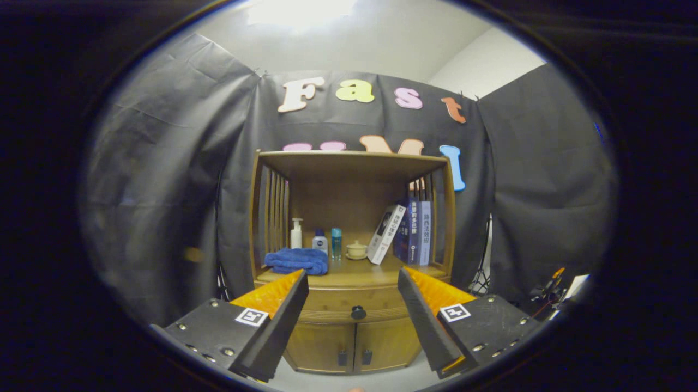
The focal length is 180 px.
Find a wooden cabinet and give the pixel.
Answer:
[351, 228]

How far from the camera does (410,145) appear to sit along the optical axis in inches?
34.43

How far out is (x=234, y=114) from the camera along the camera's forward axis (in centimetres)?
72.8

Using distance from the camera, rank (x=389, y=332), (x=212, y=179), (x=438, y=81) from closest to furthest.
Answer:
(x=389, y=332), (x=212, y=179), (x=438, y=81)

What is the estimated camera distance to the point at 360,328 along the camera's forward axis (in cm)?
36.3

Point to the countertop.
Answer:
(354, 275)

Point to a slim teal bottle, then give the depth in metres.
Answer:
(336, 243), 0.665 metres

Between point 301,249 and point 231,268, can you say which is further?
point 231,268

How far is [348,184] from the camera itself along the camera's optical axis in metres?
0.784

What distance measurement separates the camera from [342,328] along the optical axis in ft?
1.179

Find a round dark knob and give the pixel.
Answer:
[358,312]

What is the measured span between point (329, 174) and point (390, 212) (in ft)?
0.917

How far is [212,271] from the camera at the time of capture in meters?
0.580

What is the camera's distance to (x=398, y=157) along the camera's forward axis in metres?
0.459

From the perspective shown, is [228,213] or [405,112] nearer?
[228,213]

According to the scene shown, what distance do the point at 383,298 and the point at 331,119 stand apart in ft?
3.053

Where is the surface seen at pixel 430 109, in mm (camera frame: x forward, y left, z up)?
(921, -502, 698)

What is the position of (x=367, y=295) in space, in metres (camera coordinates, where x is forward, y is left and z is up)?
(0.382, -0.036, -0.259)

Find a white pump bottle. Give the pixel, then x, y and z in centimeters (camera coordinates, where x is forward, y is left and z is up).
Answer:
[296,234], at (66.5, 22.0, -13.9)

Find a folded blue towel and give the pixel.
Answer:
(297,261)

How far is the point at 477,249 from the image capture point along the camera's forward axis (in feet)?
2.942

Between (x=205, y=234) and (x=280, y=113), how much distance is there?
83.3 centimetres

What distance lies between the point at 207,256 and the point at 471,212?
4.549 ft
